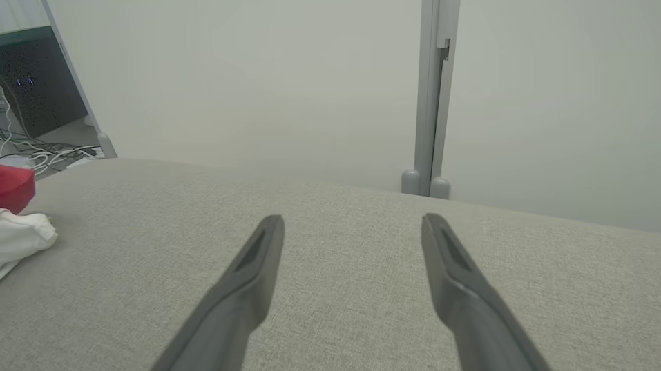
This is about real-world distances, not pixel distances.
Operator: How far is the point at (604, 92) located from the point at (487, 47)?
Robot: 0.192 metres
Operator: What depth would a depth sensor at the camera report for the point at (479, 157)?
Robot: 0.641 metres
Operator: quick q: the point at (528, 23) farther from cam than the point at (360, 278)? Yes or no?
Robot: Yes
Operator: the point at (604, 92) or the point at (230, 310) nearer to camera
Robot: The point at (230, 310)
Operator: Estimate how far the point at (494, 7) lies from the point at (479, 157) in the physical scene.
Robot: 0.258 metres
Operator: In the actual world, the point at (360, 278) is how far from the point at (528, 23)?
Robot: 0.483 metres
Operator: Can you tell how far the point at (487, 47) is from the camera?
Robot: 0.547 metres
